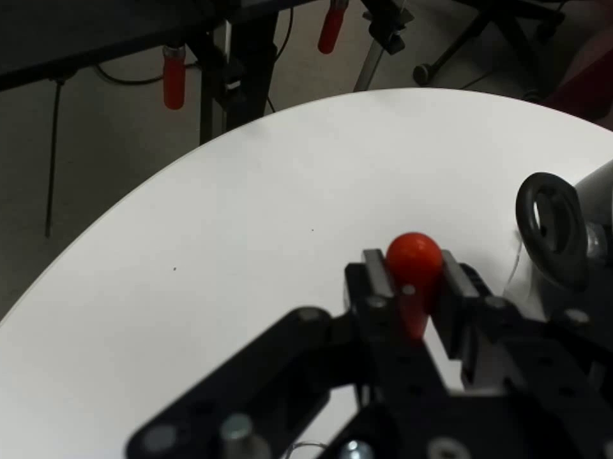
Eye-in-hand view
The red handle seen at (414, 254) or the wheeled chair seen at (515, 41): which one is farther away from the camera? wheeled chair
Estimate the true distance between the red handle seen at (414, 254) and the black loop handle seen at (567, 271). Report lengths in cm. 18.1
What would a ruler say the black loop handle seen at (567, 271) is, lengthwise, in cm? 7.9
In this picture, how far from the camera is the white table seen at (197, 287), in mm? 345
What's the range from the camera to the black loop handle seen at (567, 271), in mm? 289
